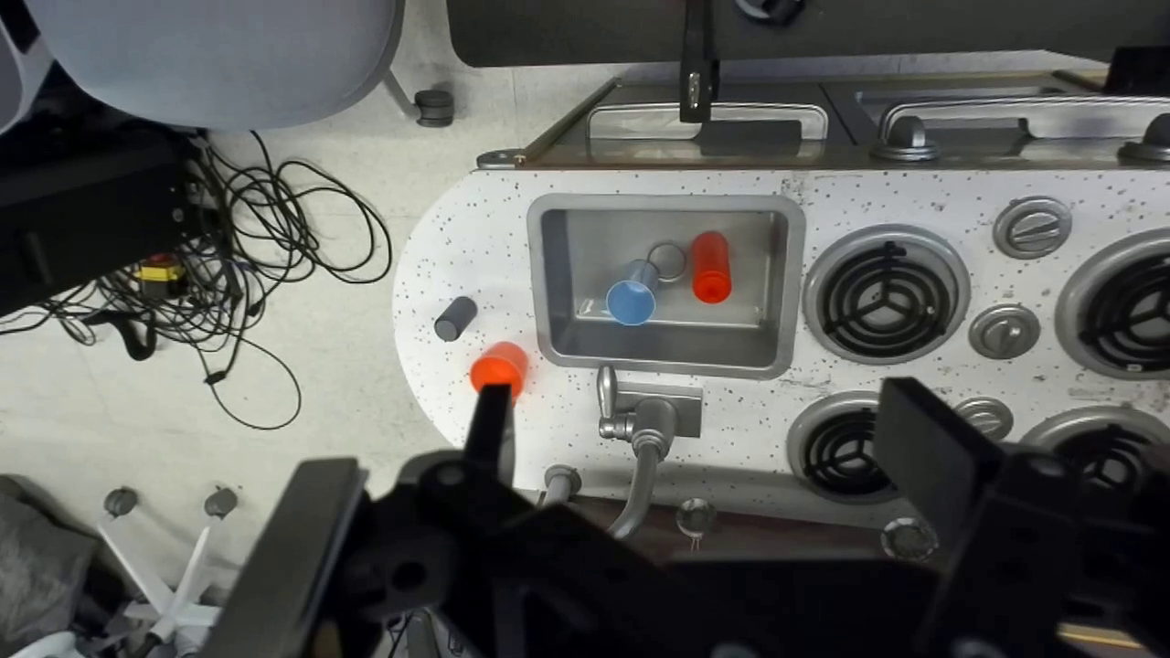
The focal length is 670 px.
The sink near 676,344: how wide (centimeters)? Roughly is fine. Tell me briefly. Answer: The breadth of the sink near 676,344 is about 17 cm.
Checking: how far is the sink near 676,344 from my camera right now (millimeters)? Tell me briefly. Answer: Seen from the camera, the sink near 676,344 lies at a depth of 666 mm.
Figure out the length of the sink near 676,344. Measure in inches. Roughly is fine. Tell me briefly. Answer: The estimated length of the sink near 676,344 is 10 in.
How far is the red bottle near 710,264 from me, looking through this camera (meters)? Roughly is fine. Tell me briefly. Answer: In camera coordinates, the red bottle near 710,264 has a depth of 0.59 m.
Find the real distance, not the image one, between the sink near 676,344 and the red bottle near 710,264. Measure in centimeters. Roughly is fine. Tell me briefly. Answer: Straight-line distance, the sink near 676,344 to the red bottle near 710,264: 11 cm.
